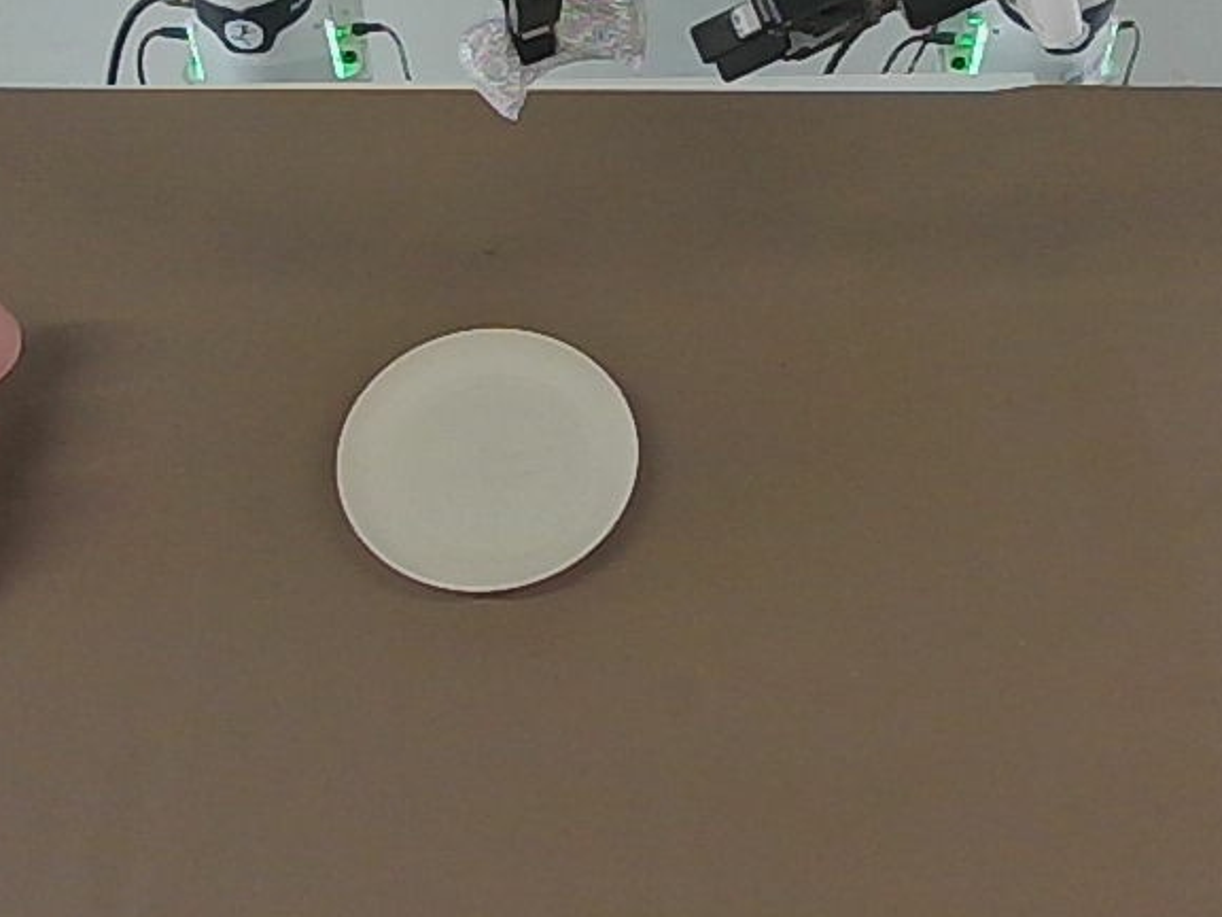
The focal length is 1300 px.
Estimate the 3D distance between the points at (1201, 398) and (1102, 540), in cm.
16.5
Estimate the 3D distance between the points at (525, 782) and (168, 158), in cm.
66.3
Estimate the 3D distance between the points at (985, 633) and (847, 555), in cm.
11.2
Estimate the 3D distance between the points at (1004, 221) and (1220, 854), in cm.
54.6
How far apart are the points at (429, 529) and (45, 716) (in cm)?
28.4
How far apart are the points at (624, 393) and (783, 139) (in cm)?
32.9
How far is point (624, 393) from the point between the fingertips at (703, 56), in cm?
33.5
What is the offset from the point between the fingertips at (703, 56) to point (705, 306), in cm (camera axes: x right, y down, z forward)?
1.3, 14.1, 32.7
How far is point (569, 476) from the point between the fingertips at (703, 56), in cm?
36.2
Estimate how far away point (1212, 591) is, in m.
0.950
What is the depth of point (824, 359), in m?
1.071
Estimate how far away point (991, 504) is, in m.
0.995
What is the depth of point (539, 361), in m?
1.044
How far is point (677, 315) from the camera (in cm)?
109.7
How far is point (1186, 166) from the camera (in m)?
1.200
